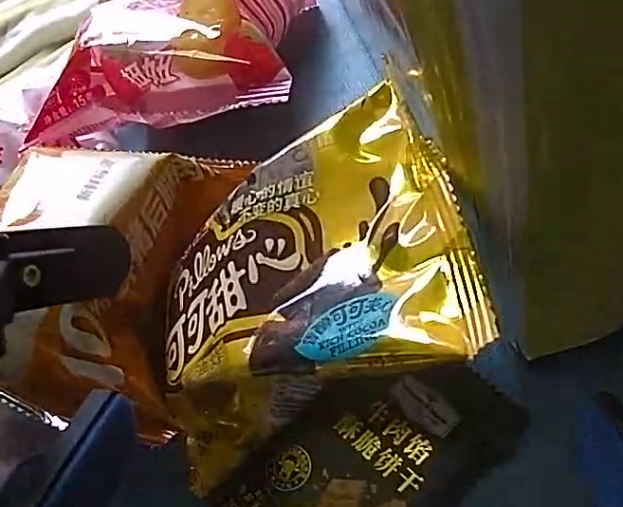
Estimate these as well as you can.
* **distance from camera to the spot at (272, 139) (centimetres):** 23.4
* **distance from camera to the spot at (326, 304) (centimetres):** 12.2
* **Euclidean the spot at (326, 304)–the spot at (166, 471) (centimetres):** 8.9
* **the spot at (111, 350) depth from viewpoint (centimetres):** 14.4
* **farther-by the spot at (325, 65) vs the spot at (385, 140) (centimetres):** 11.0
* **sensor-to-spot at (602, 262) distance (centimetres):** 10.8
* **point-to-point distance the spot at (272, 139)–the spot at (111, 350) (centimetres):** 12.0
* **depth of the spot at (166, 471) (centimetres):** 16.9
